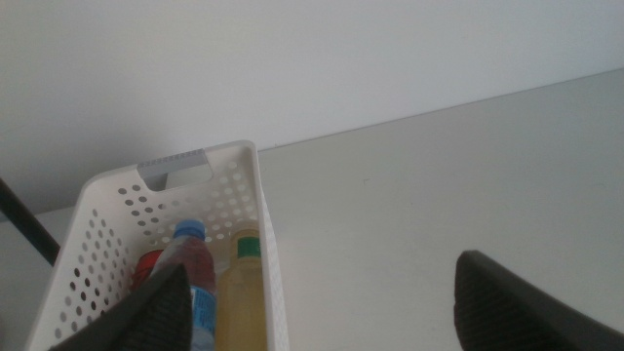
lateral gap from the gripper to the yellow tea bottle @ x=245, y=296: left 6.5 cm
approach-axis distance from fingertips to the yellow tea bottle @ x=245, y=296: 24.1 cm
